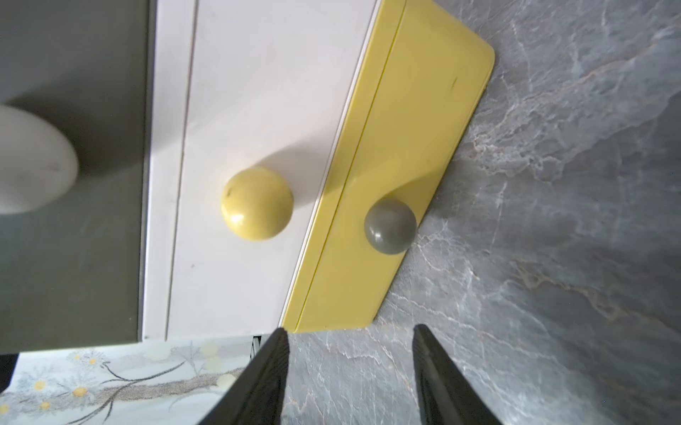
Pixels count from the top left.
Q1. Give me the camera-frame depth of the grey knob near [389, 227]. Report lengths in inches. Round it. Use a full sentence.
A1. The distance from the camera to the grey knob near [389, 227] is 5in.

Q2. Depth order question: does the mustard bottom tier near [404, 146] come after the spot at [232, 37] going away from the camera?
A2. Yes.

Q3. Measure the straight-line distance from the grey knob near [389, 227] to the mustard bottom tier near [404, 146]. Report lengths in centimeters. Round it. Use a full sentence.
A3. Taking depth into account, the grey knob near [389, 227] and the mustard bottom tier near [404, 146] are 4cm apart.

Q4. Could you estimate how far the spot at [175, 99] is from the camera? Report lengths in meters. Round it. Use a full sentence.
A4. Along the camera's viewing axis, the spot at [175, 99] is 0.08m out.

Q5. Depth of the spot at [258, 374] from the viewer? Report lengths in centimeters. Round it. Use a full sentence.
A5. The spot at [258, 374] appears at a camera distance of 7cm.

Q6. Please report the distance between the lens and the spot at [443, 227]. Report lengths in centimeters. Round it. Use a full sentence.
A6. From the lens, the spot at [443, 227] is about 14cm away.

